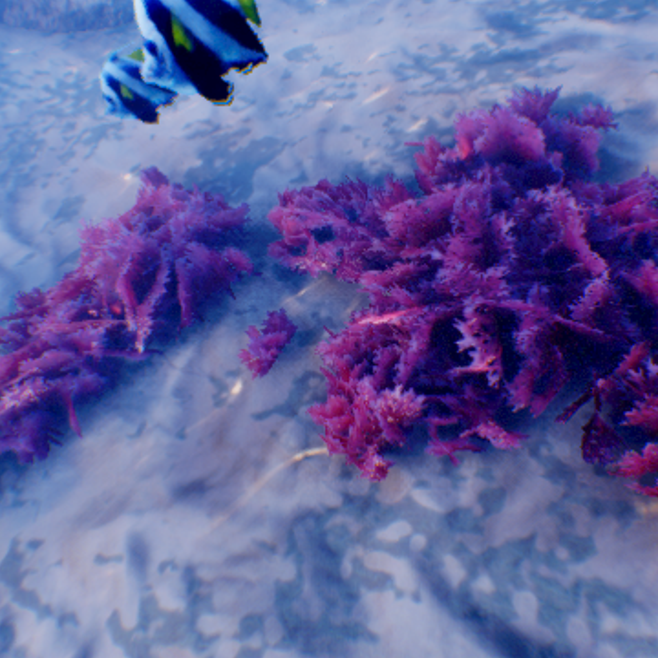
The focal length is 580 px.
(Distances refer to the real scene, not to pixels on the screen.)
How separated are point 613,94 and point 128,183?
471cm

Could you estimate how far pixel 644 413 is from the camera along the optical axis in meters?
2.52

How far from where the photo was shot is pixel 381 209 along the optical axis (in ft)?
12.6

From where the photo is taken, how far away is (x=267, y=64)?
269 inches

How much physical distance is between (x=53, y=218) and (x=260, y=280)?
9.73 ft

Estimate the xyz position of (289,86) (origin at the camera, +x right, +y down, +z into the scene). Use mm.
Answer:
(-433, -2712, 6317)

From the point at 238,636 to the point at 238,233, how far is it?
10.1ft

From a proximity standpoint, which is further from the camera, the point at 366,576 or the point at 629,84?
the point at 629,84

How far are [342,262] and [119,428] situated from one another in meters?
1.91

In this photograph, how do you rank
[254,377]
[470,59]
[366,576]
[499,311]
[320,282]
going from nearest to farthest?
[366,576]
[499,311]
[254,377]
[320,282]
[470,59]

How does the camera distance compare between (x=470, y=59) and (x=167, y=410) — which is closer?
(x=167, y=410)

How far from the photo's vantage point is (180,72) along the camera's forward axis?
2.00 meters

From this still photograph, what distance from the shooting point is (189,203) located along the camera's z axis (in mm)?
4565

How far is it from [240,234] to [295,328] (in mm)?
1332

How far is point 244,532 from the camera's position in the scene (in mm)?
3362

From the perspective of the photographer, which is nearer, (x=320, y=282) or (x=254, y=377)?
(x=254, y=377)

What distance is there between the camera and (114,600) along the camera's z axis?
11.1ft

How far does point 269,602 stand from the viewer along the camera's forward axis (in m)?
3.09

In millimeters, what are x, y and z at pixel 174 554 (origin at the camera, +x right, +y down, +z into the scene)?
(-857, 1243, 3425)

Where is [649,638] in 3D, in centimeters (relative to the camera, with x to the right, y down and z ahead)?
(132, 126, 248)

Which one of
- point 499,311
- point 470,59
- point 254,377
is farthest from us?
point 470,59

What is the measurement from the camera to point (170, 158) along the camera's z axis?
6175mm

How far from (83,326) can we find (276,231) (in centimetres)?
165
